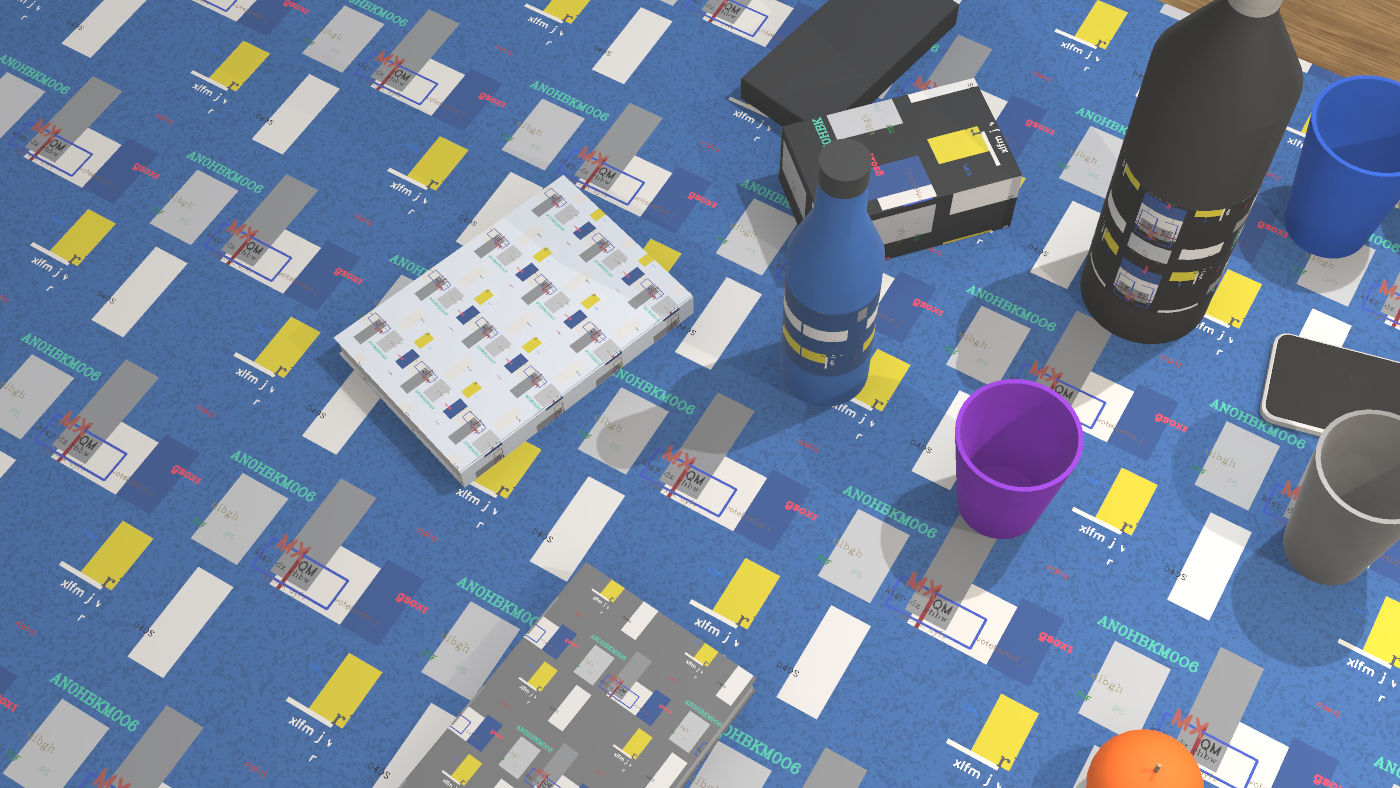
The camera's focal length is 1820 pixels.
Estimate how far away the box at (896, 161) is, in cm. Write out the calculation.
Actual span ≈ 10.7 cm
Endpoints: (881, 101), (919, 250)
Span in the image = √((919 - 881)² + (250 - 101)²) = 154 px
Distance from the camera = focal length · actual span / span in the image = 1820 · 10.7 / 154 = 126.5 cm
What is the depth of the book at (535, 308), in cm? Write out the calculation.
Actual span ≈ 20.4 cm
Endpoints: (396, 414), (629, 237)
Span in the image = √((629 - 396)² + (414 - 237)²) = 293 px
Distance from the camera = focal length · actual span / span in the image = 1820 · 20.4 / 293 = 126.7 cm
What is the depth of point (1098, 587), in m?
1.144
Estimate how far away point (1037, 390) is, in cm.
111.4
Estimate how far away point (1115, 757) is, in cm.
103.4
